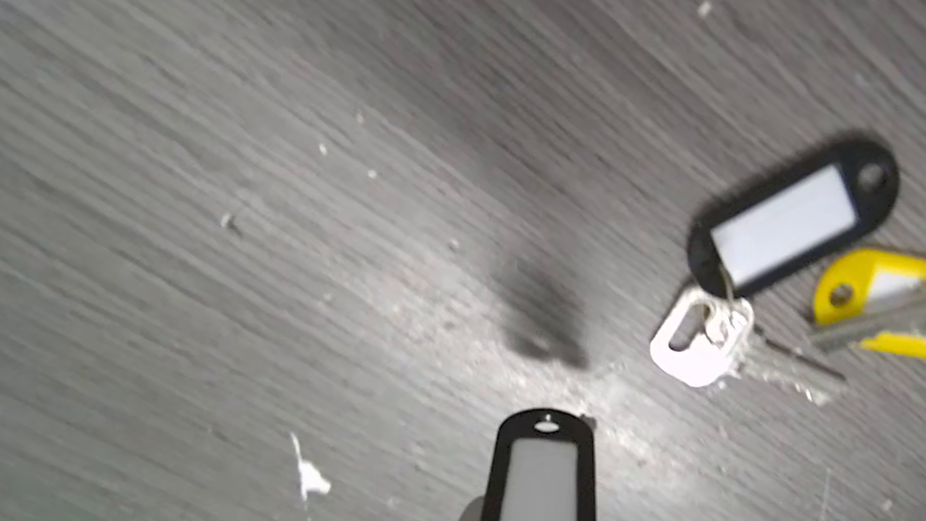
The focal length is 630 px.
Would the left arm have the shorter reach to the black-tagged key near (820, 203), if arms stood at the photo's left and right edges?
no
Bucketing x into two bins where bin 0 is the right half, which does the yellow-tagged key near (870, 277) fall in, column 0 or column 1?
column 0
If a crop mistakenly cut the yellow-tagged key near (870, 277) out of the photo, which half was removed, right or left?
right
